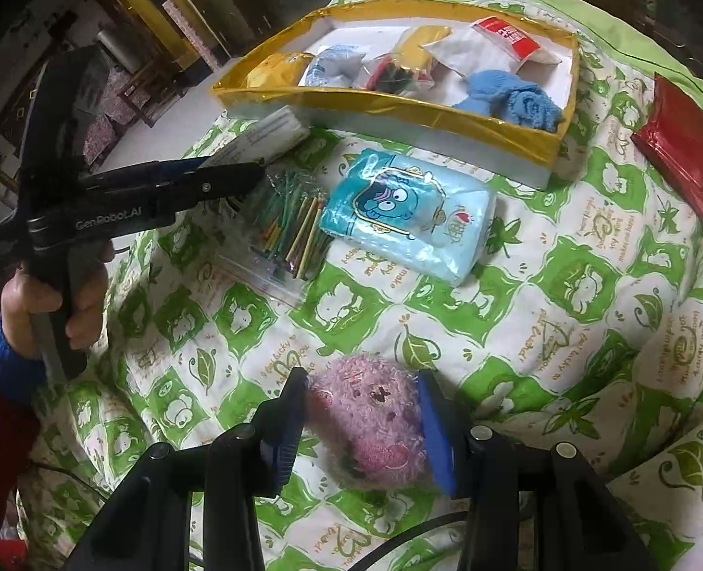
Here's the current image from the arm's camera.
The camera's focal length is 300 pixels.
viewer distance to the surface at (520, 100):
97 mm
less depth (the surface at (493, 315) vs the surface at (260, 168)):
The surface at (493, 315)
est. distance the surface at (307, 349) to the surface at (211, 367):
64 mm
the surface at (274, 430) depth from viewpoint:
74 mm
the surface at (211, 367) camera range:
157 mm
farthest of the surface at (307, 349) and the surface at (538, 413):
The surface at (307, 349)
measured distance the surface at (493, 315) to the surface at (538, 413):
49 mm
